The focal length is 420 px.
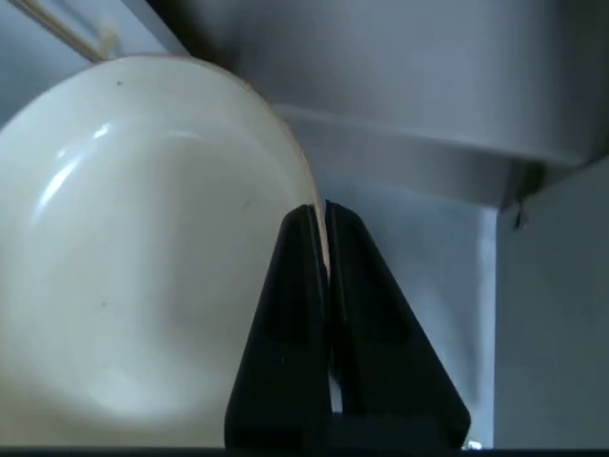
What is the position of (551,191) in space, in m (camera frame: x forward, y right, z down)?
(0.519, 0.302, -0.046)

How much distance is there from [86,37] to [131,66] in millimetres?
208

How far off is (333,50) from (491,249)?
1.710ft

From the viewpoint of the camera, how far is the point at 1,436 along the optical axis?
14.8 centimetres

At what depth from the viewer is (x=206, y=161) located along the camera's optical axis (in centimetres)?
17.0

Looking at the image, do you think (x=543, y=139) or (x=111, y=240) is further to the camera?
(x=543, y=139)

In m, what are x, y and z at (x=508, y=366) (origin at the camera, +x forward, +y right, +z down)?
(0.628, 0.302, 0.205)

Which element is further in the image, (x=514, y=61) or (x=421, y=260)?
(x=421, y=260)

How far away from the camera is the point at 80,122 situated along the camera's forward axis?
0.171 metres

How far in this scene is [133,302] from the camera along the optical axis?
174 mm

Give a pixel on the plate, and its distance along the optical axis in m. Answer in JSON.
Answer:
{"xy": [116, 254], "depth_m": 0.179}

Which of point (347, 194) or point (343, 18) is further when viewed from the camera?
point (347, 194)

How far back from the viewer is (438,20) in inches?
18.20

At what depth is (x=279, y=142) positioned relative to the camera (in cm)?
14.3

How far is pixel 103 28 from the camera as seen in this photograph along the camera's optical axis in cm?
31.6

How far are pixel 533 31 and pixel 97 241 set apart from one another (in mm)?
473

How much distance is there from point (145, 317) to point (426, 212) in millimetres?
737

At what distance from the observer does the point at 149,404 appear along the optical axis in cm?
16.1
